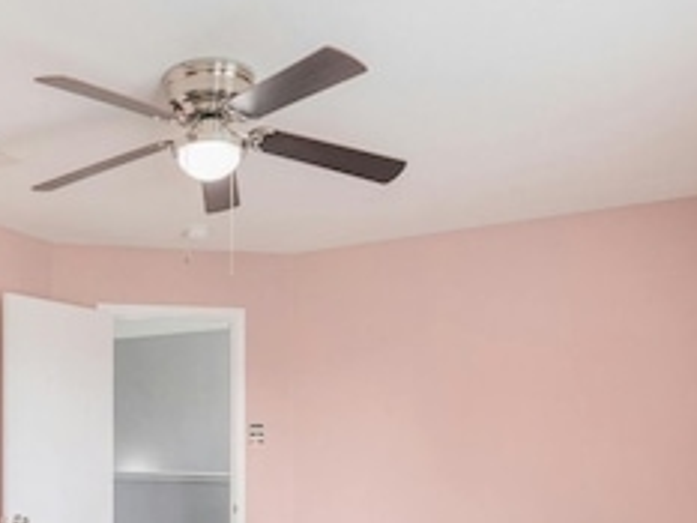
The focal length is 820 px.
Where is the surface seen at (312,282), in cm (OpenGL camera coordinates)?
(-24, -14, -490)

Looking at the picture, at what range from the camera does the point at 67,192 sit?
356 cm

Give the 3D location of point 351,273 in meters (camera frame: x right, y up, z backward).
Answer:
(-0.02, -0.09, -4.83)

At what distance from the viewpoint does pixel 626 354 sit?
4.31 meters

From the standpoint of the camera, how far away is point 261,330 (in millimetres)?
4827

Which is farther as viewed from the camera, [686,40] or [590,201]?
[590,201]

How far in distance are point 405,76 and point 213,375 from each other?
14.0 ft

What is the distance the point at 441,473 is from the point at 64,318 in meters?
2.17

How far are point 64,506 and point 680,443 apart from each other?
298 centimetres

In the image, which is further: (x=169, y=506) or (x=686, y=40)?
(x=169, y=506)

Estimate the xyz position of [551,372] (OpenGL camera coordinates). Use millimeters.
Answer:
(958, -581, -4398)

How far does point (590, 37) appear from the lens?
8.52ft

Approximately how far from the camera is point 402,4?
2.30 m

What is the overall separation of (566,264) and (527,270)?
18cm

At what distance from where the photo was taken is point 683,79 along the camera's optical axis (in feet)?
9.67

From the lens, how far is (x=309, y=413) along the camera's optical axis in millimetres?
4744

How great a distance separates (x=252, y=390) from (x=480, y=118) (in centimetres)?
226

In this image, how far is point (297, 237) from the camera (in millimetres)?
4599

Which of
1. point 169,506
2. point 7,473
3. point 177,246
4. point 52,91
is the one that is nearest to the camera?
point 52,91

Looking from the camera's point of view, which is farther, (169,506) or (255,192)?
(169,506)

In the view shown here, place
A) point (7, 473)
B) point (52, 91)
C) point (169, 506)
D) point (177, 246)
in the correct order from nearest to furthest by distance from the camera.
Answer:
1. point (52, 91)
2. point (7, 473)
3. point (177, 246)
4. point (169, 506)

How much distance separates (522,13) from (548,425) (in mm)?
2481

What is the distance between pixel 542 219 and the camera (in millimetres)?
4536
